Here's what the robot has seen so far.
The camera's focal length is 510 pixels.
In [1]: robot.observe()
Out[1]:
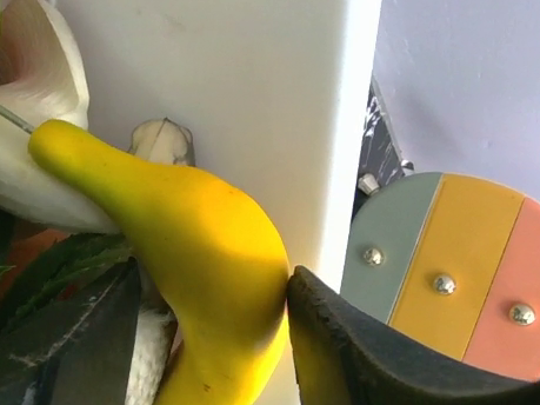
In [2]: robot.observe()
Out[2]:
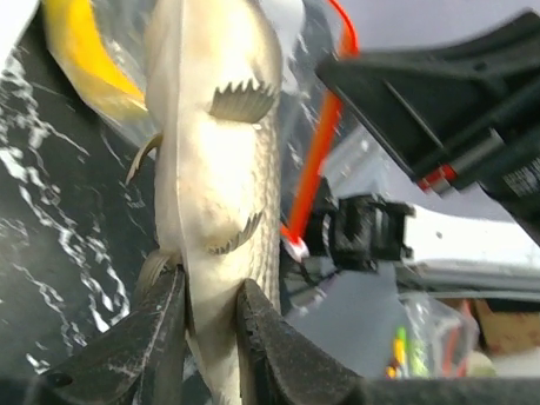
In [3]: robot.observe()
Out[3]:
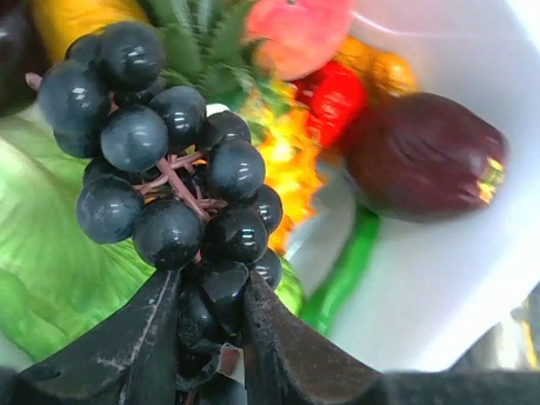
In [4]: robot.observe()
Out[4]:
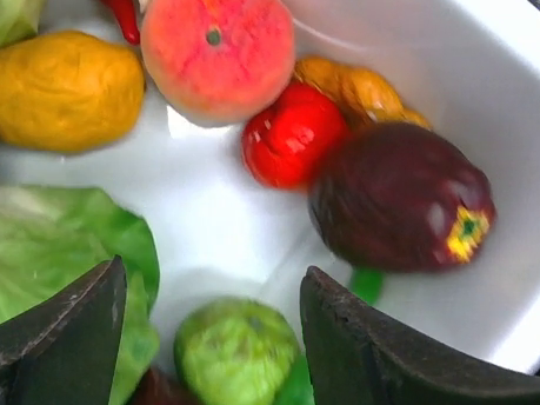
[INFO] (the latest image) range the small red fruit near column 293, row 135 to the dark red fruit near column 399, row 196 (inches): 3
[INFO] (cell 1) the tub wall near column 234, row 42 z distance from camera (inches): 6
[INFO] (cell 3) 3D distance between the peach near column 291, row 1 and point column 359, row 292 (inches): 7
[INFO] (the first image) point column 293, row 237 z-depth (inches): 6
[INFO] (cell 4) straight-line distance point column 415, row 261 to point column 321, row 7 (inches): 5
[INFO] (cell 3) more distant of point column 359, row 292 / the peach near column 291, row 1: point column 359, row 292
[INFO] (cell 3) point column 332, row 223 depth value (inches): 14
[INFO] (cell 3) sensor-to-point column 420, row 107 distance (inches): 11
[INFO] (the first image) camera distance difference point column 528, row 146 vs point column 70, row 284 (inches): 20
